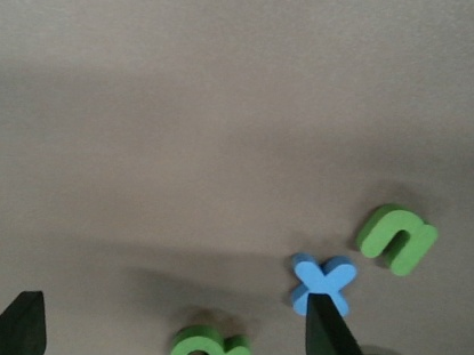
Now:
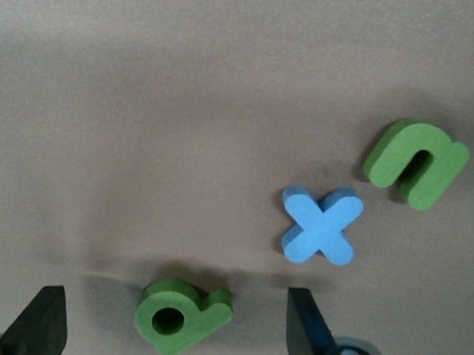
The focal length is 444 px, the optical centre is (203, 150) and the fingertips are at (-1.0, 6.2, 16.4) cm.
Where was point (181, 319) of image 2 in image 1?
out of view
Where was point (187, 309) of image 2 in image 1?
[214, 351]
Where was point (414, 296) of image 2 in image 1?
[396, 342]
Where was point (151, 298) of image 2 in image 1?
[184, 342]
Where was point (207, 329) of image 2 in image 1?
out of view
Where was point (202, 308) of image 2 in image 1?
[226, 351]
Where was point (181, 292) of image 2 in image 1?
[208, 337]
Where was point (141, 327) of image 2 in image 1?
out of view
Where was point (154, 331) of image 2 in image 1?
out of view
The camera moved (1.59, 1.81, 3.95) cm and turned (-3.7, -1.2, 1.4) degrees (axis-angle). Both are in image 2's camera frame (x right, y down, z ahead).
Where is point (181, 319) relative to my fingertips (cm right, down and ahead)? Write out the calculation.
Match in image 1: out of view, so can't triangulate
Estimated depth ≈ 15.9 cm
Right of the camera = (x - centre x) * depth / focal length = (181 - 203) * 15.9 / 444 = -0.8 cm
Down from the camera = (y - centre y) * depth / focal length = (319 - 150) * 15.9 / 444 = 6.1 cm
Offset = (right, down, depth) - fingertips = (-0.8, 6.1, 15.9) - (-1.0, 6.2, 16.4) = (0.2, -0.1, -0.5) cm
Between the fingers? yes
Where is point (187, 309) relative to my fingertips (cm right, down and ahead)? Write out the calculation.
Match in image 1: (214, 351)
Lens distortion: small
With the camera's turn undone = (214, 351) rotated by (3.7, 1.2, -1.4) degrees = (227, 317)
Disparity in x = 227 - 187 = 40 px
Pixels from centre = 227 - 203 = 24 px
Depth = (focal length * move right - pixels from centre * move ahead) / disparity = (444 * 1.59 - 24 * 3.95) / 40 = (705.96 - 94.8) / 40 = 611.16 / 40 = 15.3 cm
Right of the camera = (x - centre x) * depth / focal length = (187 - 203) * 15.3 / 444 = -0.6 cm
Down from the camera = (y - centre y) * depth / focal length = (309 - 150) * 15.3 / 444 = 5.5 cm
Offset = (right, down, depth) - fingertips = (-0.6, 5.5, 15.3) - (-1.0, 6.2, 16.4) = (0.4, -0.7, -1.1) cm
Between the fingers? yes
